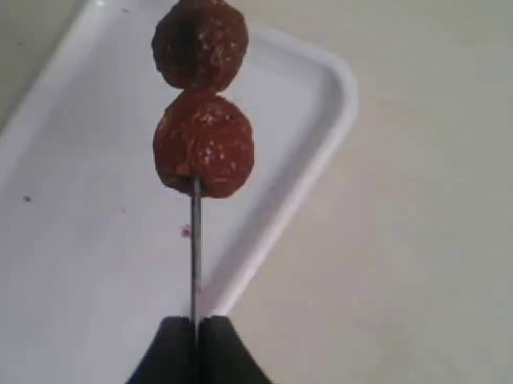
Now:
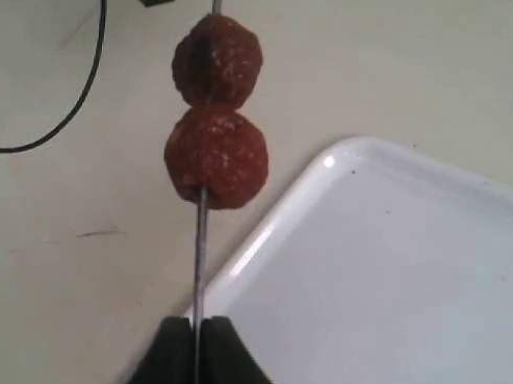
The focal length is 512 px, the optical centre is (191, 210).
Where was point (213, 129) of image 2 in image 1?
moved
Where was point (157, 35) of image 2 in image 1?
out of view
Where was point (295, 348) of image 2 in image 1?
[81, 183]
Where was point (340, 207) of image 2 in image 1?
[121, 50]
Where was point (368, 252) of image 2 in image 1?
[143, 91]
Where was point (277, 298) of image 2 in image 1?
[67, 141]
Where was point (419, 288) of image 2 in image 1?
hidden
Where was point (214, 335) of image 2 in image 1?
on the gripper
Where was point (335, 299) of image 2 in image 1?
[115, 136]
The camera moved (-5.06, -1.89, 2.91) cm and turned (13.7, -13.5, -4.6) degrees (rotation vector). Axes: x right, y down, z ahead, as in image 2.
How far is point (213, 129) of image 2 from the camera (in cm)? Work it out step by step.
In image 1: it moved, so can't triangulate
Estimated depth ≈ 11.3 cm
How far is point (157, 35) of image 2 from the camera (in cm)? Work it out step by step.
In image 1: out of view, so can't triangulate
Estimated depth ≈ 57.0 cm
